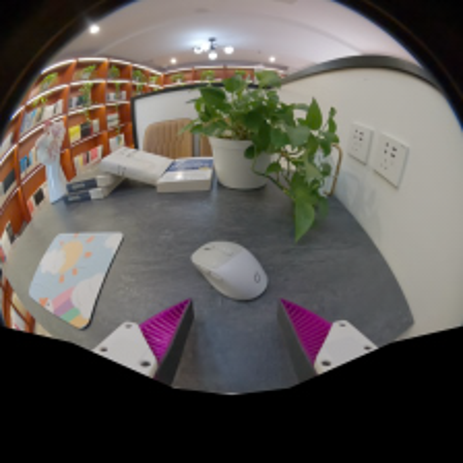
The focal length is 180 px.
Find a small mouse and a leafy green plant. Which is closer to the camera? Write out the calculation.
Small mouse: at (228, 265), depth ≈ 20.6 cm
Leafy green plant: at (300, 141), depth ≈ 23.0 cm
Comparison: 20.6 < 23.0
Closer to the camera: small mouse
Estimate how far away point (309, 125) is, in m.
0.27
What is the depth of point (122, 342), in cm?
7.2
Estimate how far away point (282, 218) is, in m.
0.35
